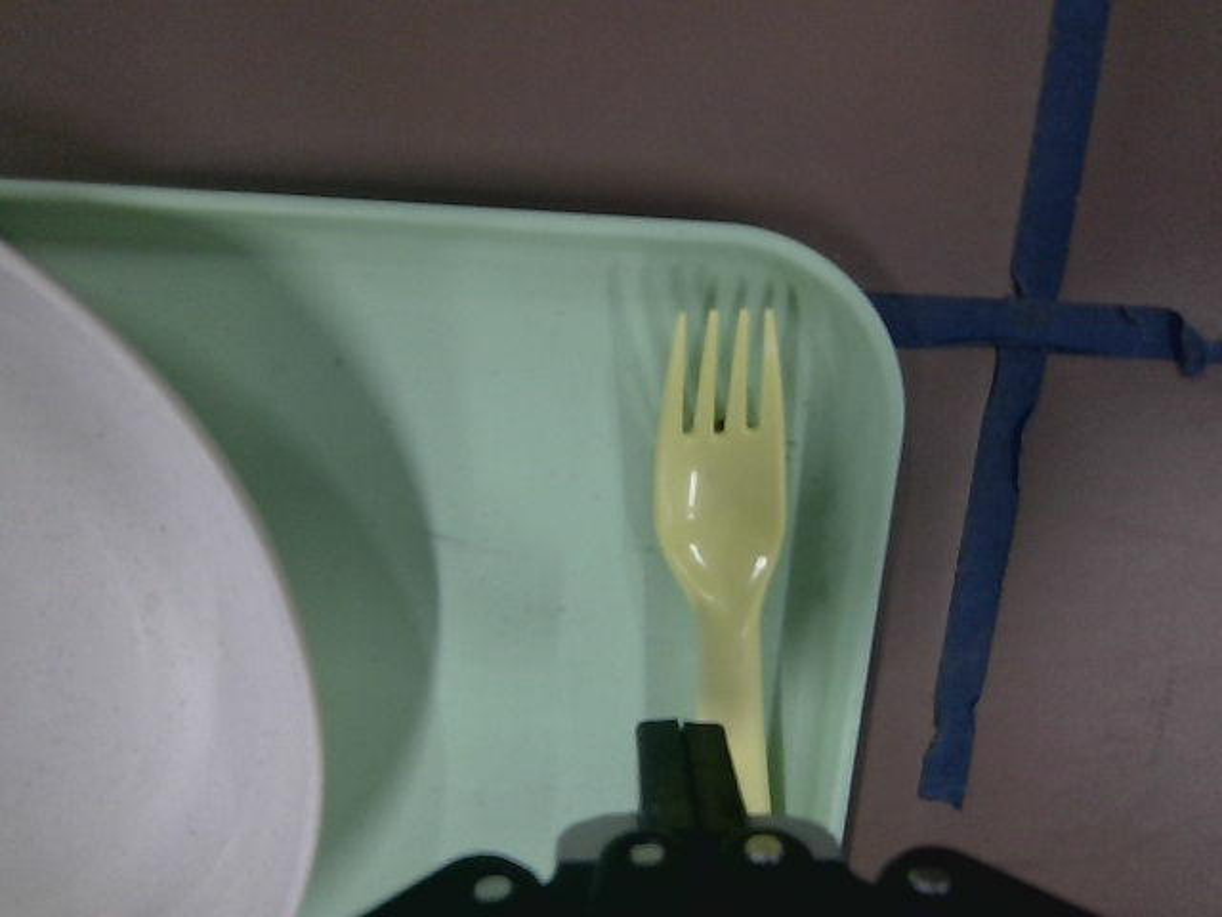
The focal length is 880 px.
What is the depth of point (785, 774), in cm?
18.8
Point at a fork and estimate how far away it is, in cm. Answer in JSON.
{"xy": [718, 463], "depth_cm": 16.6}
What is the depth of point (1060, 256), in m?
0.166
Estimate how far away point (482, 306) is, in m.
0.165
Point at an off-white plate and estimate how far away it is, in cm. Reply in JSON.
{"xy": [163, 772], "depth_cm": 18.2}
